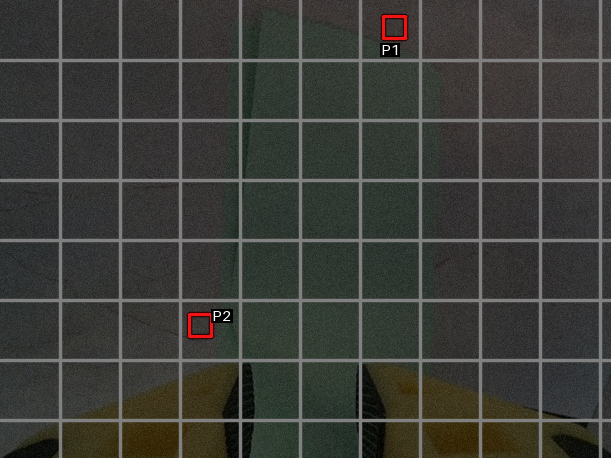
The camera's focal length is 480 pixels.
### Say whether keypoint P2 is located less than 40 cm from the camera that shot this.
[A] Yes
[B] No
A

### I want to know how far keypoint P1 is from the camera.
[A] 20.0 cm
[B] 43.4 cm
A

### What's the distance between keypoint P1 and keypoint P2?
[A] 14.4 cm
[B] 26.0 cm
A

